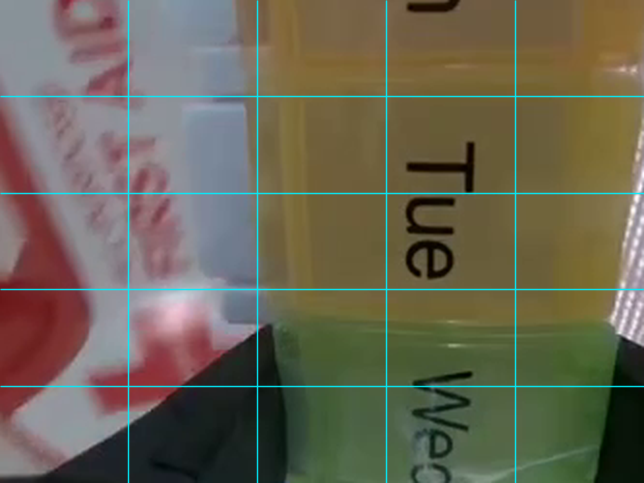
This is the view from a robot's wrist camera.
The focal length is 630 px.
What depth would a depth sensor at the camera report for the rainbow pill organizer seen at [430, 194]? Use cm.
7.6 cm
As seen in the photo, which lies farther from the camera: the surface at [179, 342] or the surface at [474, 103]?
the surface at [179, 342]
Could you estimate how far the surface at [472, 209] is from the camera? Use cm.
7.6 cm
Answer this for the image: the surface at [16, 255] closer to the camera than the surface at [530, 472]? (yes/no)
no
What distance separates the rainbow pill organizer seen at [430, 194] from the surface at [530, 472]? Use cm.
4.2 cm
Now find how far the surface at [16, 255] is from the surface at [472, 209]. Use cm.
12.0 cm
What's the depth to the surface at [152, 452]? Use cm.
6.4 cm
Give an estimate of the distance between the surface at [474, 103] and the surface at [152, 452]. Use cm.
5.1 cm
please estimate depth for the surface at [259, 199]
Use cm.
8.2 cm
